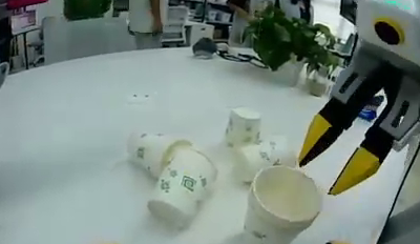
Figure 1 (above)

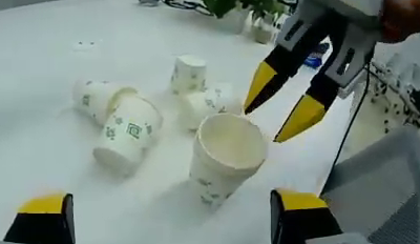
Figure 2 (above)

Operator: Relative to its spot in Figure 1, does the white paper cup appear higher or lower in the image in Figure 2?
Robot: higher
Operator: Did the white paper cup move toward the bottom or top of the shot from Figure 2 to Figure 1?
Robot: bottom
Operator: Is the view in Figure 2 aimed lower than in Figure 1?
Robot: yes
